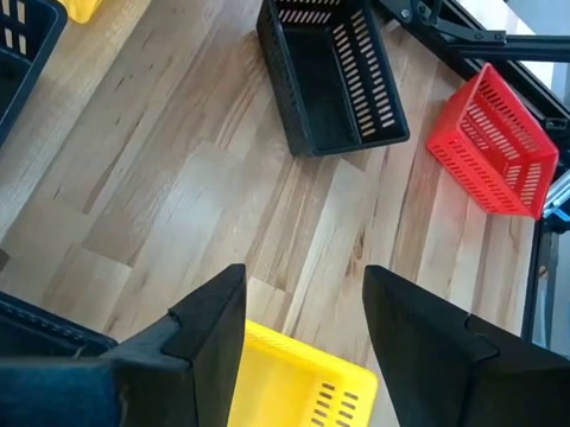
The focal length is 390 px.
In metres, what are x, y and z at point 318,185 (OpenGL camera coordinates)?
(0.032, 0.026, -0.367)

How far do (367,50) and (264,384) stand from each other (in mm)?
314

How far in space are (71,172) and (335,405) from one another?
0.267 meters

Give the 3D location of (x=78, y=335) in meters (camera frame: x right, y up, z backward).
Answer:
(-0.114, -0.067, -0.209)

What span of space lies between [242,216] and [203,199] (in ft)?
0.118

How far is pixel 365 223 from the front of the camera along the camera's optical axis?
385 mm

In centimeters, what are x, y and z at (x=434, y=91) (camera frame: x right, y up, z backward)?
(18.1, 14.8, -47.1)

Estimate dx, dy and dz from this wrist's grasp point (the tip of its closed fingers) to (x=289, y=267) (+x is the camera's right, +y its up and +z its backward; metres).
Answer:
(-0.004, -0.027, -0.228)

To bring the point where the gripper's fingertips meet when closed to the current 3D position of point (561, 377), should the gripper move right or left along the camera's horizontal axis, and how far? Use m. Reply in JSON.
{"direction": "right", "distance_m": 0.024}

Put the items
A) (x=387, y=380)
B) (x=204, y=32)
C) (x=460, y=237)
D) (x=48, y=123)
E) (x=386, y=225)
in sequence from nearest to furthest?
(x=387, y=380), (x=48, y=123), (x=204, y=32), (x=386, y=225), (x=460, y=237)

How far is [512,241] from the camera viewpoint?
1.620 feet

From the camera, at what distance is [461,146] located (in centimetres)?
41.0

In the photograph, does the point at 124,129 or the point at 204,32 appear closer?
the point at 124,129

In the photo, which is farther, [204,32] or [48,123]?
[204,32]

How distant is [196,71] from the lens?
0.326 meters

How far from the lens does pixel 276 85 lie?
1.148 feet

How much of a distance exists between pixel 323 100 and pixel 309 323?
8.50 inches

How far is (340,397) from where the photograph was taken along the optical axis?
0.305 meters

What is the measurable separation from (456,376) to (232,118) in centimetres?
30.3

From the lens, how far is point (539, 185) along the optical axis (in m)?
0.460

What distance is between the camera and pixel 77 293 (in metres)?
0.257

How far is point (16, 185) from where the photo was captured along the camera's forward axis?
25.1cm

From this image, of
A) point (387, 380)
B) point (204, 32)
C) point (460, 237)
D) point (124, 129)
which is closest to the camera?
point (387, 380)

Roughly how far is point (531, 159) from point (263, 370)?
420 millimetres

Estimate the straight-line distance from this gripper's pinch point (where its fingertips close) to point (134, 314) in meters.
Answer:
0.206

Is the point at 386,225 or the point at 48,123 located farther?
the point at 386,225

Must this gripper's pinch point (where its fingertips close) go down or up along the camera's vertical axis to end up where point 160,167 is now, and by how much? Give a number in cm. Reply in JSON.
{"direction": "up", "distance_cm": 5.6}
